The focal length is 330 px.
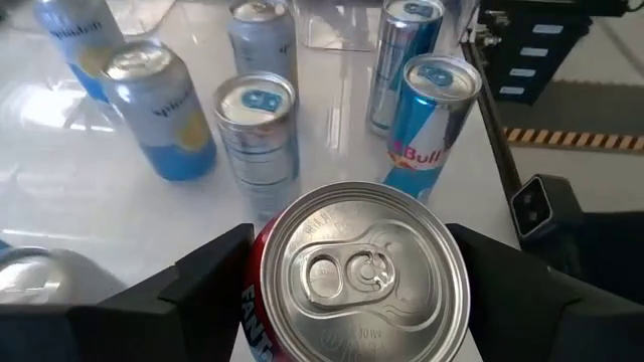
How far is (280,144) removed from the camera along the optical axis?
21.4 cm

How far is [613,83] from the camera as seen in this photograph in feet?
5.989

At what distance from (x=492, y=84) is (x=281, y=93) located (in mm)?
595

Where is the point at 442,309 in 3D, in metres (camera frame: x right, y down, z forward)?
(0.031, 0.033, 0.085)

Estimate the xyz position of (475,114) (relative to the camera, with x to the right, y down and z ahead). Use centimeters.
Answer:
(18.7, -8.6, 40.1)

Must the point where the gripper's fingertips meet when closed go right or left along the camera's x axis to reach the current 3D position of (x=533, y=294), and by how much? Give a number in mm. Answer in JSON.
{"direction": "right", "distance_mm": 33}

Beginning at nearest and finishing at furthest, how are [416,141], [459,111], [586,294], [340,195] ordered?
[586,294] → [340,195] → [459,111] → [416,141]

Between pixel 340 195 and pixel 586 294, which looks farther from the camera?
pixel 340 195

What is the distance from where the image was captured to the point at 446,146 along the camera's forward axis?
0.242 m

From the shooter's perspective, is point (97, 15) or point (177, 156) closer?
point (177, 156)

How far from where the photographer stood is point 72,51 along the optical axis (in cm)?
33.8

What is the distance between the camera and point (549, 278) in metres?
0.068

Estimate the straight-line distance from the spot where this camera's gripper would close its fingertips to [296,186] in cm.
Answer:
15.9

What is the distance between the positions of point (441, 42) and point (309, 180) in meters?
0.318

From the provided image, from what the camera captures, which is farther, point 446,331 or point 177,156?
point 177,156

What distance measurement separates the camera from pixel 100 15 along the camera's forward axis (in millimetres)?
333

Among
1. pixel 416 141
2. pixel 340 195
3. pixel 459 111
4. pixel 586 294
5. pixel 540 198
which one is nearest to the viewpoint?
pixel 586 294

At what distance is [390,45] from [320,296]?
26.4 centimetres

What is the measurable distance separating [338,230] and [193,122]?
238 mm

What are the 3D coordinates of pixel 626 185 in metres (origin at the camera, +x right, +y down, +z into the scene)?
(1.319, 0.008, 1.408)

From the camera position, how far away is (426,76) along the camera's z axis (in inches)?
8.74

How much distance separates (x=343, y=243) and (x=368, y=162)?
27.0 cm

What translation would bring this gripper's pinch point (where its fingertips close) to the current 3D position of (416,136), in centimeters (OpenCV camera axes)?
(5.6, -5.3, 12.7)

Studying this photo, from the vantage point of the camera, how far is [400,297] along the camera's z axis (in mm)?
86

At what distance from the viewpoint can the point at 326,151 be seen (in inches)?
14.25

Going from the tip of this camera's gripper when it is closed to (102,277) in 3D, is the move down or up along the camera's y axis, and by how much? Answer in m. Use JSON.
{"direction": "down", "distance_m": 0.029}

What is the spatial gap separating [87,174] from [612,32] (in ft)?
9.809
